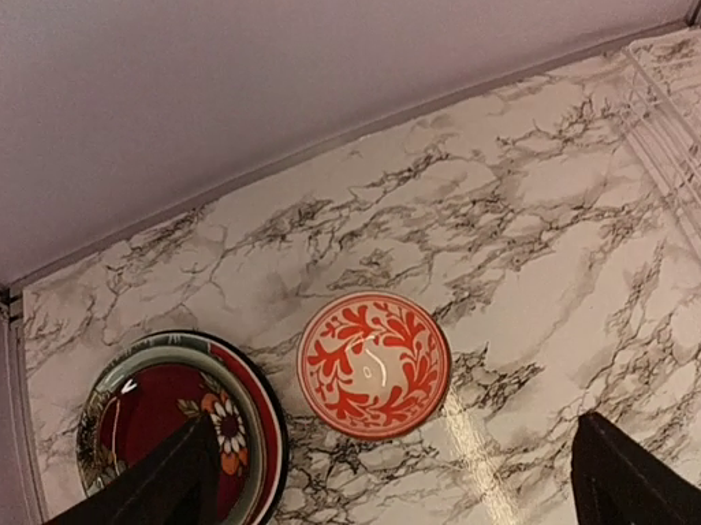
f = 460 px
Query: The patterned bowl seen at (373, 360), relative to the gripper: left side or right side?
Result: left
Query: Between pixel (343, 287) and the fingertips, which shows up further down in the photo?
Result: the fingertips
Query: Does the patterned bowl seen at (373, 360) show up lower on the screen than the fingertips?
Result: no
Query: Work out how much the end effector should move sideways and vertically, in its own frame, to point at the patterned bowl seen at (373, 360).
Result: 1.6 centimetres to the left; 19.2 centimetres down
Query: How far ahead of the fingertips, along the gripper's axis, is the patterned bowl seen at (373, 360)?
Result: 22.9 centimetres
